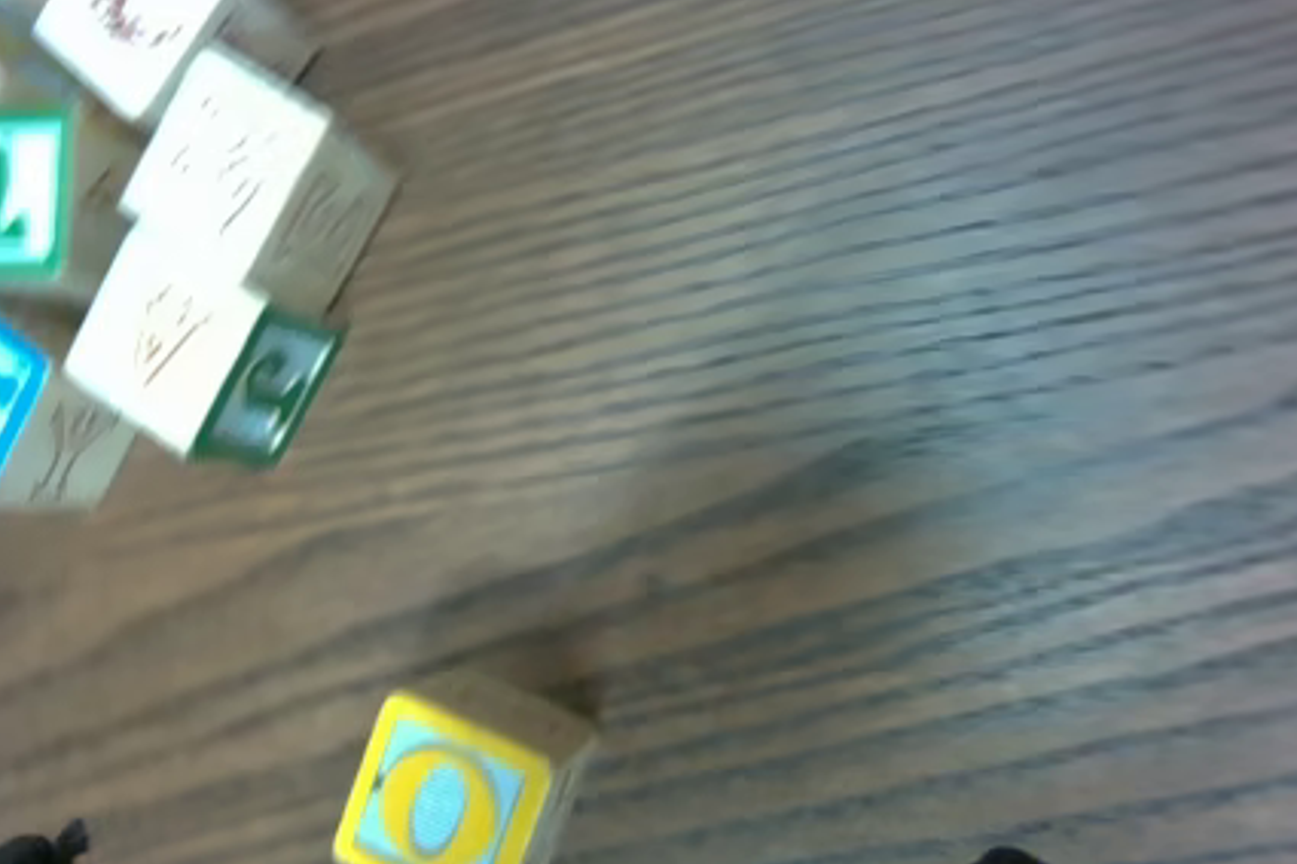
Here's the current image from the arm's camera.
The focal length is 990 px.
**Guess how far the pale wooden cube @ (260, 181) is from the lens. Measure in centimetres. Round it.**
16

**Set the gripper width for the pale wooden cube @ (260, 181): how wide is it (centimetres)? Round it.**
4

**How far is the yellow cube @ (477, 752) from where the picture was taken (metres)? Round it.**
0.15

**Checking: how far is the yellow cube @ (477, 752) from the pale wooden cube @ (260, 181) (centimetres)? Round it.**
10

